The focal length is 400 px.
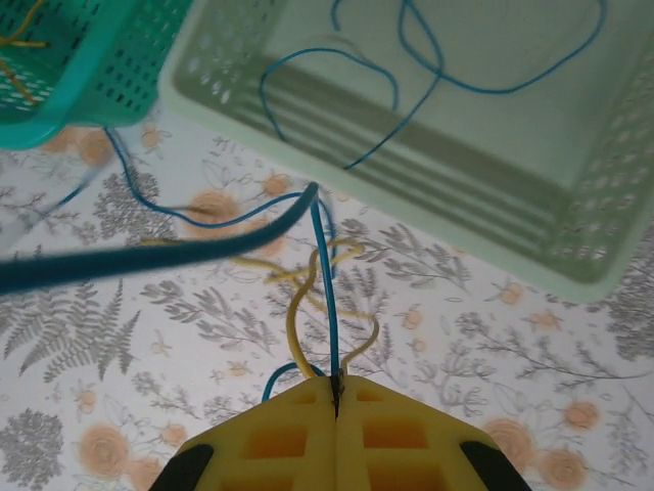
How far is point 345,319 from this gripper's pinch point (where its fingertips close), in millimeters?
191

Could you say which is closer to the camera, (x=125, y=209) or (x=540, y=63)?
(x=540, y=63)

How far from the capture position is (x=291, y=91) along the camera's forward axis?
11.25 inches

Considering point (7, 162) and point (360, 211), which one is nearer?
point (360, 211)

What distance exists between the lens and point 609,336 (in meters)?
0.266

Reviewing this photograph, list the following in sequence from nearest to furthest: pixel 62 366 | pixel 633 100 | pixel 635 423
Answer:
pixel 633 100, pixel 635 423, pixel 62 366

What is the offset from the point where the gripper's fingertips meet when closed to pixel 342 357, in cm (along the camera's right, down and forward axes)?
(0.8, 4.3, 18.7)

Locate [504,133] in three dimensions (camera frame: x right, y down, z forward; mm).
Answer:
(119, -76, 271)

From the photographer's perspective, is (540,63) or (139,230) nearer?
(540,63)

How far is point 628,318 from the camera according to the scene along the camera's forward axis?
0.265 metres

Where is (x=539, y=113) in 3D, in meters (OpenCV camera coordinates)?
(0.142, -0.090, 0.268)

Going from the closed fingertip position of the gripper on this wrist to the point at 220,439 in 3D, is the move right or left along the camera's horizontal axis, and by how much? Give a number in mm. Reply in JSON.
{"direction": "left", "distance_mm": 19}

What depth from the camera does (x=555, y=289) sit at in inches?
7.57

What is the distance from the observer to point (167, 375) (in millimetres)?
295

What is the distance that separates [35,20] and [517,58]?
0.359 metres

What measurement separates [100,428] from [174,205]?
17.8 centimetres

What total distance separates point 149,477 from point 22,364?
0.131 metres

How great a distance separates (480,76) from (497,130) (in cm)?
3.9

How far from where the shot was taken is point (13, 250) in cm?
30.7

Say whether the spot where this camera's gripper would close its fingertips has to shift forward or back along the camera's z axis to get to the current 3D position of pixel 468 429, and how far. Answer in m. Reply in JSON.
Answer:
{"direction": "back", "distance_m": 0.027}

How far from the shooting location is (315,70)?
284 mm

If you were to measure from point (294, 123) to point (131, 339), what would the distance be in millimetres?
201

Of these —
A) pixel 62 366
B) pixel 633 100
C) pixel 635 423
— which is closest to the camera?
pixel 633 100

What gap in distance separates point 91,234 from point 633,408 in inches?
15.89

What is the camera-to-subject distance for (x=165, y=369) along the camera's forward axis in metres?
0.295

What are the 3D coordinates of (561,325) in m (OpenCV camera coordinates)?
(0.157, 0.055, 0.269)

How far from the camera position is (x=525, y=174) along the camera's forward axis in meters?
0.269
